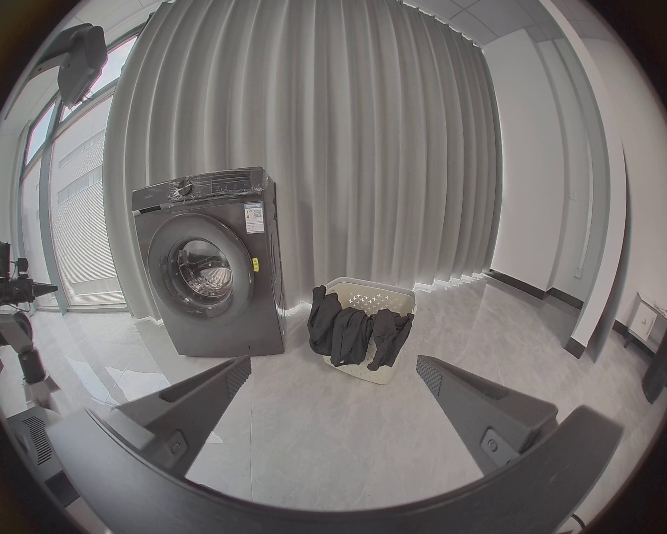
Question: Distance from pixel (x=309, y=125) to pixel (x=285, y=396) (centimeters)? Number only.
Answer: 137.0

Question: How much distance separates the camera from the dark grey front-loading washing machine at pixel (x=205, y=260) (centimeters)? Number only.
Answer: 71.2

Question: For this image, is the camera closer to pixel (x=285, y=396) or not, when compared with the cream laundry basket at pixel (x=372, y=298)? True or false?
Answer: True

Question: Depth of pixel (x=277, y=137) from the viewer (centimeters)? Number only.
Answer: 86.3

Question: Which is the closer of the two, pixel (x=344, y=226) or pixel (x=468, y=203)?
Answer: pixel (x=344, y=226)

Question: Quick one: how much further out is pixel (x=294, y=284) than pixel (x=309, y=125) (centimeters)? Number only.
Answer: 31.7

